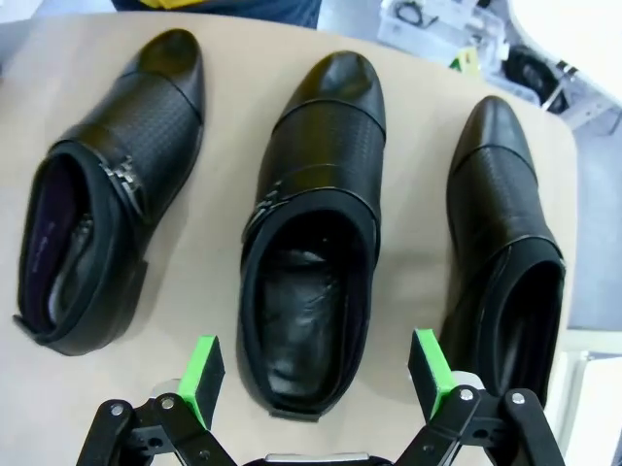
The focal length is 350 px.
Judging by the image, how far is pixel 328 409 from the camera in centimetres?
17.7

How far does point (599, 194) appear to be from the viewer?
3.756 feet

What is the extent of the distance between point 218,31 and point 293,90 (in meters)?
0.10

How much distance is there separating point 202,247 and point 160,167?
0.229 ft

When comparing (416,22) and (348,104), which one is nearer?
(348,104)

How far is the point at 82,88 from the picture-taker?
0.27 m

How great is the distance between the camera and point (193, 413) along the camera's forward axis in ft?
0.30

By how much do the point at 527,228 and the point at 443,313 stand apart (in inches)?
4.09

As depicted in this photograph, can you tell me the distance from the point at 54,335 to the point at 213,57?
0.861 feet

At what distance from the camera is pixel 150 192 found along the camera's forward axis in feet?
0.71

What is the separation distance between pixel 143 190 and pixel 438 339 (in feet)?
0.81

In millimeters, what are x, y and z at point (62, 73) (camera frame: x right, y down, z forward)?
(-261, -175, 275)

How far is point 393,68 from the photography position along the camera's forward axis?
11.74 inches

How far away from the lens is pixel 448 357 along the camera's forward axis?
0.737ft

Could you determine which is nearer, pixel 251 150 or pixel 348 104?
pixel 348 104

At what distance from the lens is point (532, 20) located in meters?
0.34

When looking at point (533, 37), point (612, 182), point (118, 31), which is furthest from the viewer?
point (612, 182)

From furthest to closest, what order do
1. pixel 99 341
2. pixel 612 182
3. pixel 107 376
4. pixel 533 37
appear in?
pixel 612 182 → pixel 533 37 → pixel 107 376 → pixel 99 341

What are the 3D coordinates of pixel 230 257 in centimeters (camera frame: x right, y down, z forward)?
(-6.1, 1.4, 26.3)

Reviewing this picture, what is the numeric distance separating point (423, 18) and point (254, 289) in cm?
163.7

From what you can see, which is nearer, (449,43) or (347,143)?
(347,143)

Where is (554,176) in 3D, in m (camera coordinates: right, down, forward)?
(0.249, -0.065, 0.297)

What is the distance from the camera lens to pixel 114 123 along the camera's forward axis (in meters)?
0.20
